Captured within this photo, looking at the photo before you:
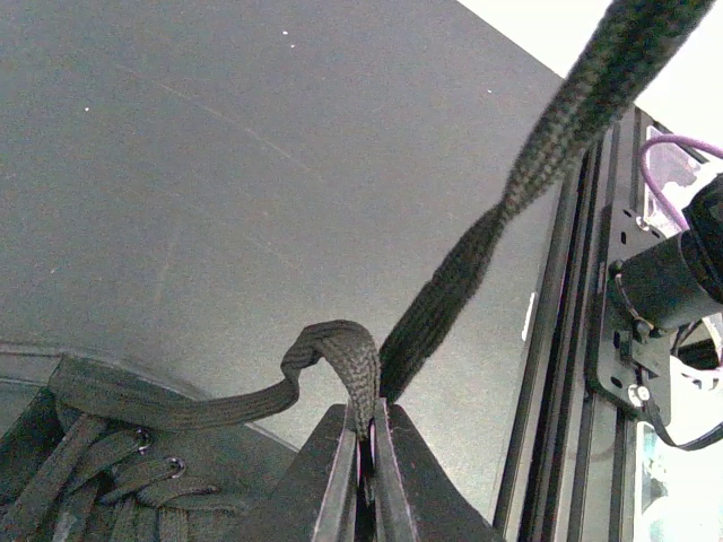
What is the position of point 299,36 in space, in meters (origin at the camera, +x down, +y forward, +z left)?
(-0.189, 0.350, 0.050)

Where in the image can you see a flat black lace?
(345, 356)

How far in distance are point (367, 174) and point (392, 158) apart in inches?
1.17

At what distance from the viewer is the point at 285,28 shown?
347 mm

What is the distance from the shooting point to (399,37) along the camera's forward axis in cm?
40.5

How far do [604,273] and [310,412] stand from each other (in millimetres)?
268

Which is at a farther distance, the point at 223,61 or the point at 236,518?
the point at 223,61

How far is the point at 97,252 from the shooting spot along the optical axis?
21.8 cm

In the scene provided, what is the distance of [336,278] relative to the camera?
0.267 metres

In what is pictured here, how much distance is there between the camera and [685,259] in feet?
0.998

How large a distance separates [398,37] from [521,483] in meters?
0.375

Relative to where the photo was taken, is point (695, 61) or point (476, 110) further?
point (695, 61)

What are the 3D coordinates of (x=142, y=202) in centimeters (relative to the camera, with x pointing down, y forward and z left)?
(-3.9, 23.9, 11.9)

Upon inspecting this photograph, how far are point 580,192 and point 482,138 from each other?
0.120m

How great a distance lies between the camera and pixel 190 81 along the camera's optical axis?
28.7 centimetres

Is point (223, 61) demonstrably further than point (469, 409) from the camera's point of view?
Yes

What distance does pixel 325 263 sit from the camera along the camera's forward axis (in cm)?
26.9

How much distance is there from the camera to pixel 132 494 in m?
0.144
